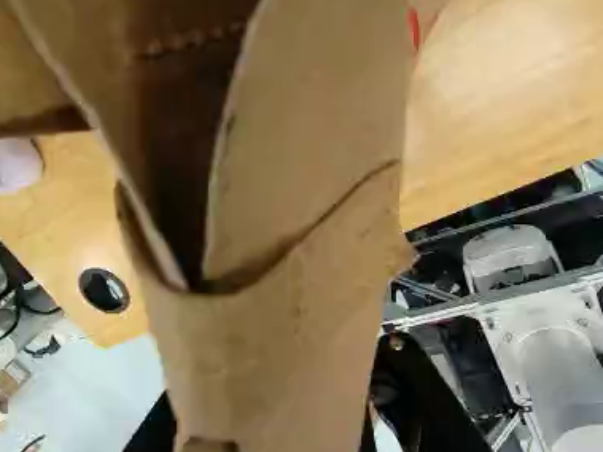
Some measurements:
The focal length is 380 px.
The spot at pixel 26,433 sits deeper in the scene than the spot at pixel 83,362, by 41.2 centimeters.
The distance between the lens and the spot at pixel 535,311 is 67.3 centimeters.
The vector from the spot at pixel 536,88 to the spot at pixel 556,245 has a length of 57.3 centimeters.
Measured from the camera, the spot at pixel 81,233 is 61.8 centimeters away.
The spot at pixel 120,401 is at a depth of 203.6 centimeters.
